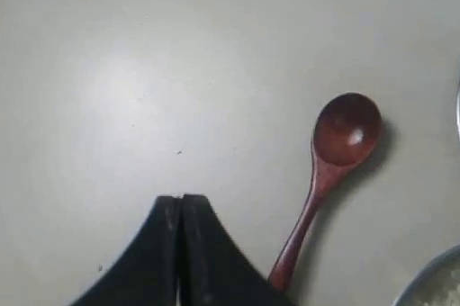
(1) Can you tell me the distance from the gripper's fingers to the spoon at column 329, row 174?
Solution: 181 millimeters
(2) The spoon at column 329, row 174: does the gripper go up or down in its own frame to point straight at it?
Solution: down
